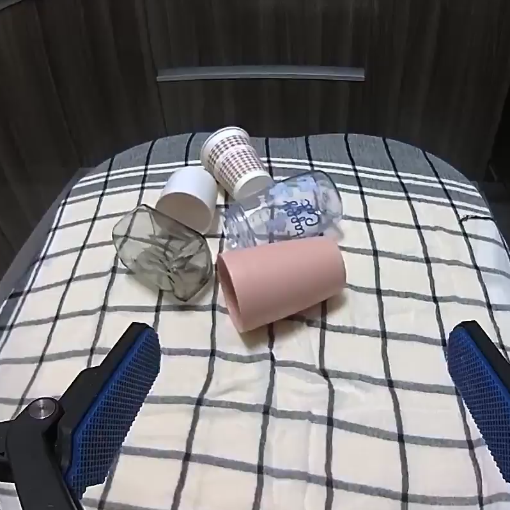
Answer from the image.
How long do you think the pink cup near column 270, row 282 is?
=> 125 mm.
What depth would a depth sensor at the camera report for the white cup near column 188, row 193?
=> 418 mm.
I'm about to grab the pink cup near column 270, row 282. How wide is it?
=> 65 mm.
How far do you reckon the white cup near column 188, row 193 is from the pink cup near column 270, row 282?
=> 154 mm.
